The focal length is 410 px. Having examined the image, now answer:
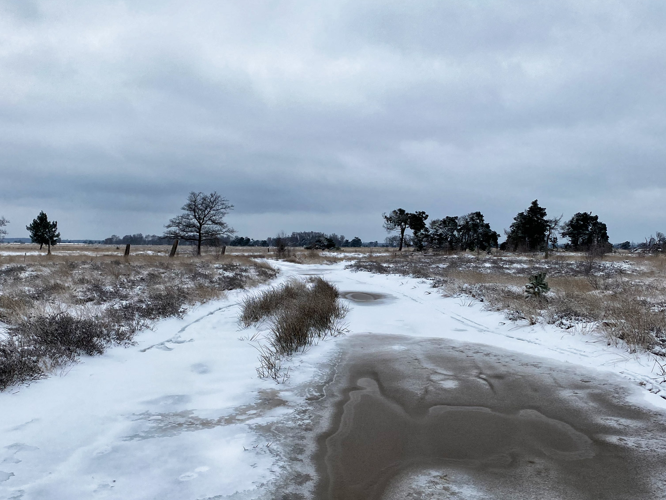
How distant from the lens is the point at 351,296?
16.5m

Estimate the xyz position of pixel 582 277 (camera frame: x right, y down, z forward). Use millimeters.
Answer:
(12435, 1456, 20377)

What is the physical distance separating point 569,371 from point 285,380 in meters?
4.79

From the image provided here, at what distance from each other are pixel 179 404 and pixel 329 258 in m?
42.9

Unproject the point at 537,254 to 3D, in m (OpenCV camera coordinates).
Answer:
(23.54, 0.68, 47.30)

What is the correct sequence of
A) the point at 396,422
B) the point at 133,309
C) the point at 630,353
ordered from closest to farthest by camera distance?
the point at 396,422
the point at 630,353
the point at 133,309

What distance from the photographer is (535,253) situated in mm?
49102

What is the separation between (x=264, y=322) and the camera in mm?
10264

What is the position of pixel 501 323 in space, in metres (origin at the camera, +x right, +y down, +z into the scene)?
(4.40, 1.95, 10.54)

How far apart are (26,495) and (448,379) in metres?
5.44

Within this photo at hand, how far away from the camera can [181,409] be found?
200 inches

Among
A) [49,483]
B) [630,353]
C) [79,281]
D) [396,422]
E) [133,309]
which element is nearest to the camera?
[49,483]

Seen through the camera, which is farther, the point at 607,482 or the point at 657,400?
the point at 657,400

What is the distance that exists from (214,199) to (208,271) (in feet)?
58.1

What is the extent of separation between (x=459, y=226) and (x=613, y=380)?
63604 mm

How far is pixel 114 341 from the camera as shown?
7754mm

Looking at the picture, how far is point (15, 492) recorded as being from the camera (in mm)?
3123

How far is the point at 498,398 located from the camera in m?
5.58

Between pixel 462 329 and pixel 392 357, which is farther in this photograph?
pixel 462 329

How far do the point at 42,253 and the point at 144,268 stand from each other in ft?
93.7

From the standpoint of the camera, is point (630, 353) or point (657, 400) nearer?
point (657, 400)

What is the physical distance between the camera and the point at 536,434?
4.47 metres

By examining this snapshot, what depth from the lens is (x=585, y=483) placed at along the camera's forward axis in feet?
11.2
